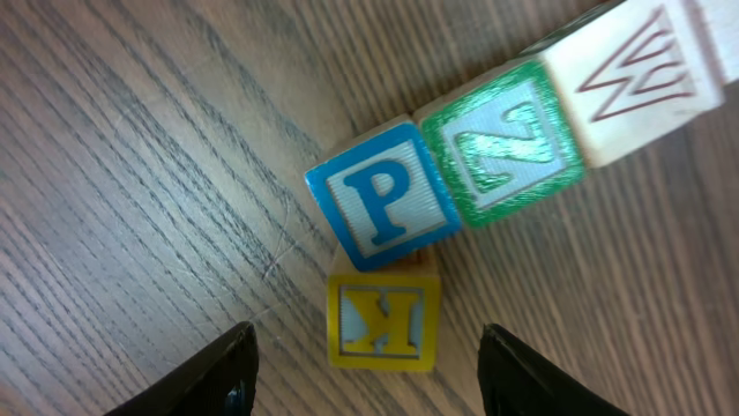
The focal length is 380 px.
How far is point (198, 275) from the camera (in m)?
0.135
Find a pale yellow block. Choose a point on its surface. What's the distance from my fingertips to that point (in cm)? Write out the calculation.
Where the fingertips would meet: at (365, 344), depth ≈ 9.5 cm
Pale yellow block: at (383, 301), depth ≈ 9.8 cm
Forward = object depth - fingertip depth = 9.8 - 9.5 = 0.3 cm
Right of the fingertips ≈ 0.5 cm
Down from the fingertips ≈ -1.0 cm
Distance = sqrt(forward^2 + right^2 + down^2) = sqrt(0.3^2 + 0.5^2 + (-1.0)^2) = 1.2 cm
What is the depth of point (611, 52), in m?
0.078
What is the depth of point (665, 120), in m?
0.081
